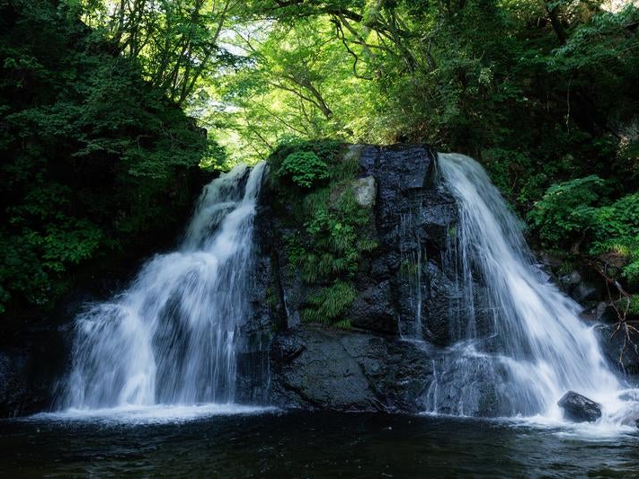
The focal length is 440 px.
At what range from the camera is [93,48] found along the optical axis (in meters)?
9.98

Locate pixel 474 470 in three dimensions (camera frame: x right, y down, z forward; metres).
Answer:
(1.44, 2.14, 4.01)

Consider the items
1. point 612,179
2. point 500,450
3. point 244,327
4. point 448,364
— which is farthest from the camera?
point 612,179

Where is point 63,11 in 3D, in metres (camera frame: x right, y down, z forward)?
(-5.36, -4.78, 9.27)

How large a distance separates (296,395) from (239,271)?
298cm

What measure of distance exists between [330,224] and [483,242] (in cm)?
295

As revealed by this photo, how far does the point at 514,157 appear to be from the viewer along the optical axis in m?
11.0

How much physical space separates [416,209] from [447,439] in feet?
14.6

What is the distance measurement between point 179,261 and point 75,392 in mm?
3244

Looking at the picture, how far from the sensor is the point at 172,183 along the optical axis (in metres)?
10.6

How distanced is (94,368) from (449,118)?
911 cm

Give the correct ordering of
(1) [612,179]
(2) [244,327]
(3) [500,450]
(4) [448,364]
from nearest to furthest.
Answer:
(3) [500,450] → (4) [448,364] → (2) [244,327] → (1) [612,179]

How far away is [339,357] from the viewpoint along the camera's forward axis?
7.14 meters

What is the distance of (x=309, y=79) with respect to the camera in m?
17.2

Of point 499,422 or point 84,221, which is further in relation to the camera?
point 84,221

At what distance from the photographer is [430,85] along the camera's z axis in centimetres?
1097

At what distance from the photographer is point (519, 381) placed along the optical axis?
6.47 meters

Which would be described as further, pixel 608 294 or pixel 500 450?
pixel 608 294

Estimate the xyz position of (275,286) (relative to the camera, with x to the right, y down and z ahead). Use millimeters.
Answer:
(-853, 908, 8513)

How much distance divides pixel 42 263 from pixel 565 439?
8.86m

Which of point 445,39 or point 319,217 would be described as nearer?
point 319,217

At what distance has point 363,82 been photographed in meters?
15.2

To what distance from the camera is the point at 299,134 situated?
19.5 m
